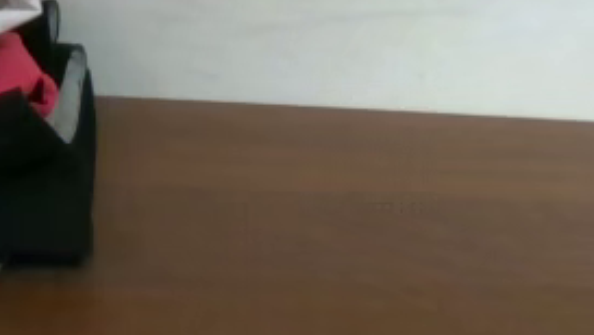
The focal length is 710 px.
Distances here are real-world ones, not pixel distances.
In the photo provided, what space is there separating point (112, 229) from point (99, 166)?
0.08 m

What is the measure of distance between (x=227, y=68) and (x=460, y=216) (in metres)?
0.24

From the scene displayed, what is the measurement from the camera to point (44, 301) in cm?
37.4

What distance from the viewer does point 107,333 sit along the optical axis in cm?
35.6

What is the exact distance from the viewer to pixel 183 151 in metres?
0.54

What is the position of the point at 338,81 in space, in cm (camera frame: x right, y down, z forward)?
(3.6, -7.5, 62.1)

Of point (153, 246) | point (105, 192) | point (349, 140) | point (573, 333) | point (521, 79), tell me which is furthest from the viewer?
point (521, 79)

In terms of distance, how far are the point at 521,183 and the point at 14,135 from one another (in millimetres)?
356

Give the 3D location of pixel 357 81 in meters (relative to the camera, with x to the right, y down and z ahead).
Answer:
(0.053, -0.075, 0.622)

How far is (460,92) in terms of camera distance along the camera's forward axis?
0.63 m

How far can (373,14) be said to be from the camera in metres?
0.59

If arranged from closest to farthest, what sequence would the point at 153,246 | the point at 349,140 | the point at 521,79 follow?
the point at 153,246
the point at 349,140
the point at 521,79

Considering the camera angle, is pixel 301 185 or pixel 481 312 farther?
pixel 301 185

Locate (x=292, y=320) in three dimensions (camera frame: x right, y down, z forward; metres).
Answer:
(-0.002, 0.082, 0.375)

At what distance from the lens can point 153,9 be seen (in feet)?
1.92

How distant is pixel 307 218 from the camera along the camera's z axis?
0.47m

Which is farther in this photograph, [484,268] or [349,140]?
[349,140]

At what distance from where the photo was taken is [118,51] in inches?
23.70

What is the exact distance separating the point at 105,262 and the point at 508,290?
236mm

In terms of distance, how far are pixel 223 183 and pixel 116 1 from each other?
7.62 inches

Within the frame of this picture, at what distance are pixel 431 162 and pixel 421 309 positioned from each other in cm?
18.3

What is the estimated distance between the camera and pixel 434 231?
1.525 ft

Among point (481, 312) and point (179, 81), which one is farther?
point (179, 81)
